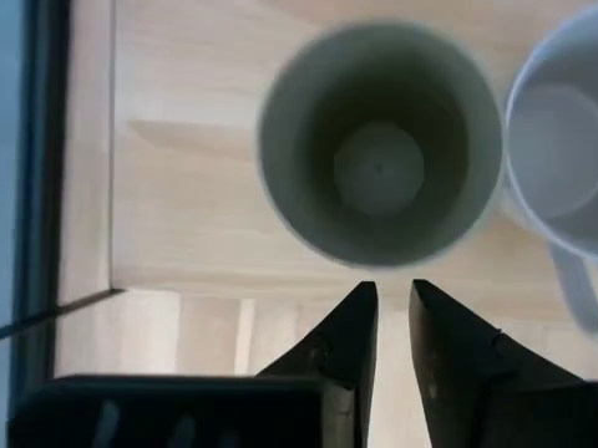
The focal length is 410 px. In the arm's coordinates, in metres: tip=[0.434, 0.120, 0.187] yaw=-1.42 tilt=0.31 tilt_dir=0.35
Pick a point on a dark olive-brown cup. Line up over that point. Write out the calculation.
Dark olive-brown cup: pixel (379, 142)
Spot straight below the gripper: (390, 248)
Error right in the image ≈ -0.006 m
Error up in the image ≈ 0.065 m
Image right, in the arm's axes = (cos(yaw), sin(yaw)) = (cos(-1.42), sin(-1.42)) = (0.150, -0.989)
Image up, in the arm's axes = (-sin(yaw), cos(yaw)) = (0.989, 0.150)
Move = error right × image right + error up × image up = -0.006 × (0.150, -0.989) + 0.065 × (0.989, 0.150) = (0.063, 0.016) m
New position = tip + move = (0.434, 0.120) + (0.063, 0.016) = (0.497, 0.136) m
Length of the move = √(0.063² + 0.016²) = 0.065 m
Already lined up (within 0.02 m)? 0.065 ≥ 0.02, so no
